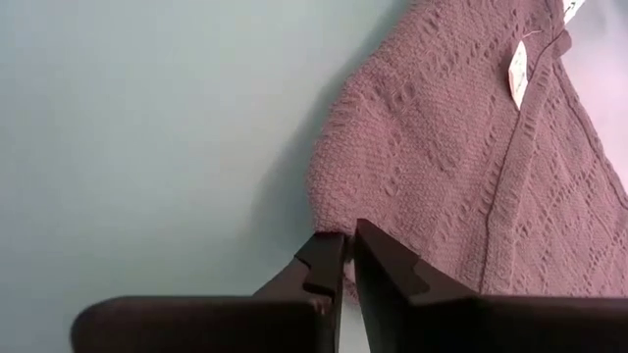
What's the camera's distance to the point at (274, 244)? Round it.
5 inches.

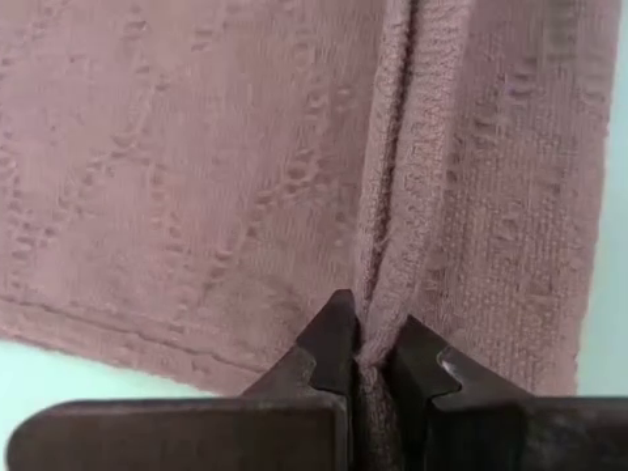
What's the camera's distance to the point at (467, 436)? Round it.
2 inches.

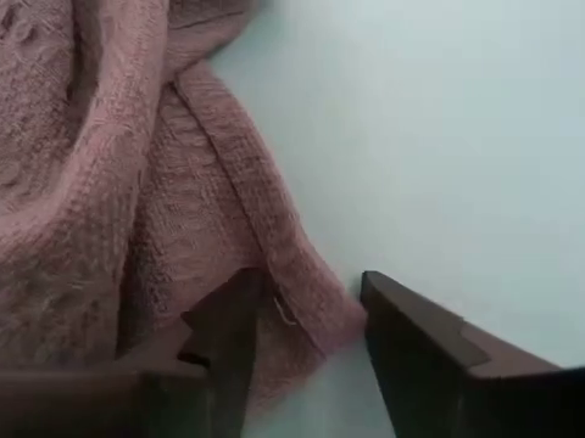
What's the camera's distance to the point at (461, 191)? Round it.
5 inches.

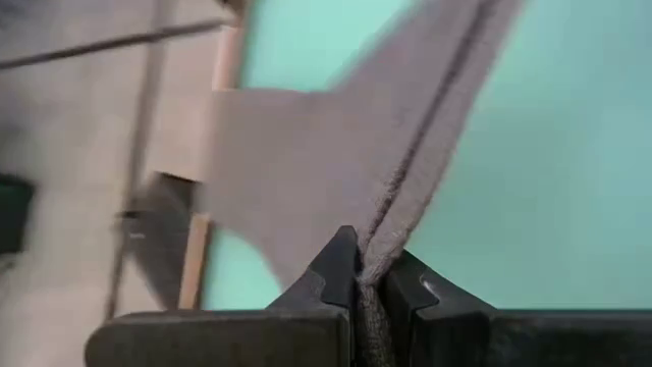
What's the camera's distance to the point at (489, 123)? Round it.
16 inches.

